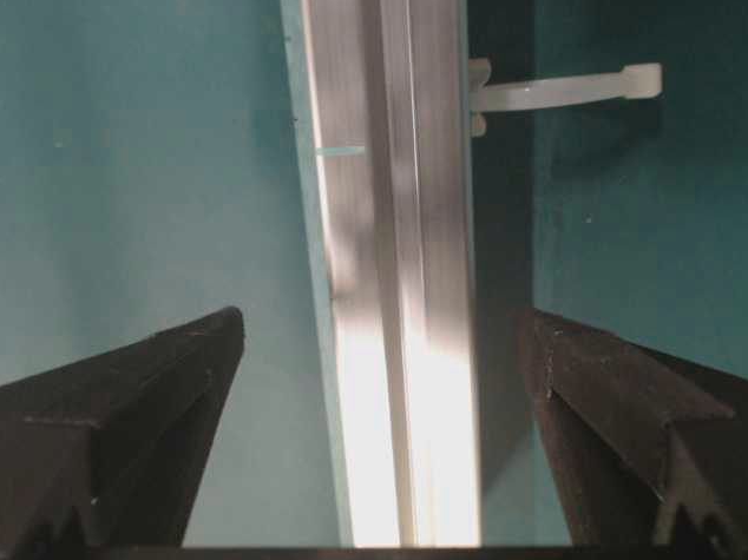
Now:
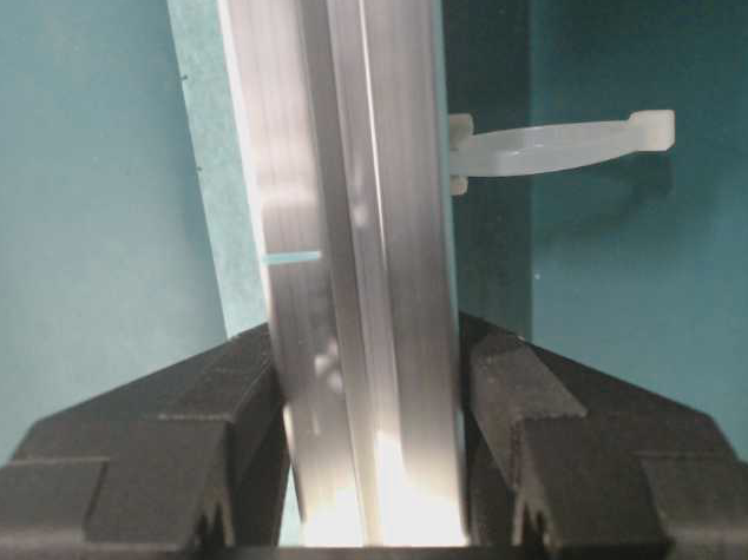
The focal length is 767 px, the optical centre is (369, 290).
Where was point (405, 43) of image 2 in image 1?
out of view
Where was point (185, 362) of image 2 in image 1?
on the gripper
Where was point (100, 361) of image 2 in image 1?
[194, 289]
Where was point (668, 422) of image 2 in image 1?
on the gripper
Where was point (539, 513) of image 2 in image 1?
on the gripper
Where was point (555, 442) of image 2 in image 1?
on the gripper
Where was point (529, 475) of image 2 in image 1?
on the gripper
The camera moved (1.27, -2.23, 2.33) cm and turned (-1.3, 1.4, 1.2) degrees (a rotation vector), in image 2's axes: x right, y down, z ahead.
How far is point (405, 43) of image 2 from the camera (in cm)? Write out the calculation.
Same point in image 1: out of view, so can't triangulate
Estimated depth: about 10.9 cm
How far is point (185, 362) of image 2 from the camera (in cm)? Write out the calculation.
Same point in image 1: it moves with the camera, so can't triangulate
Estimated depth: about 11.5 cm
